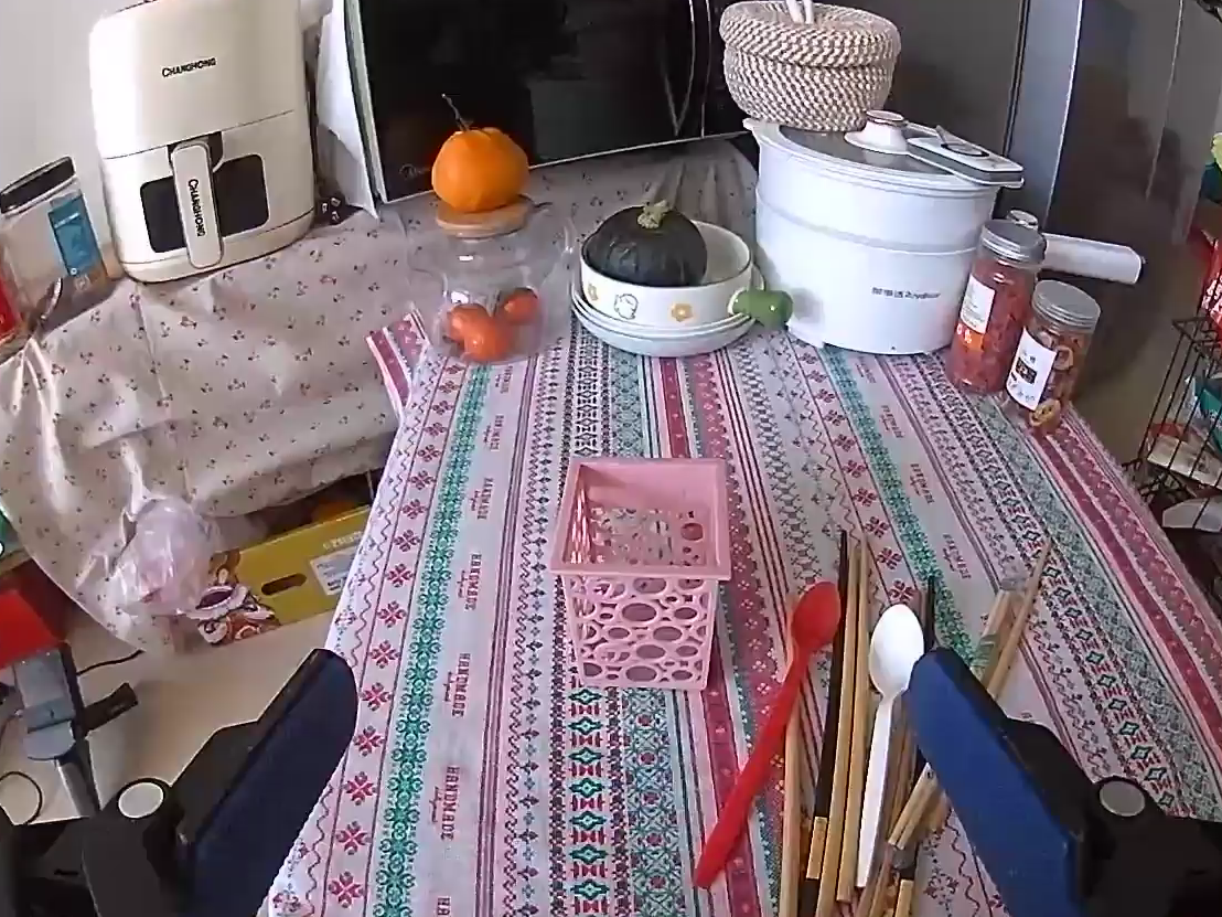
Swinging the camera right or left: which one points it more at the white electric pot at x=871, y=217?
right
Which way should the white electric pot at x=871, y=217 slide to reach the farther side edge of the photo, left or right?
left
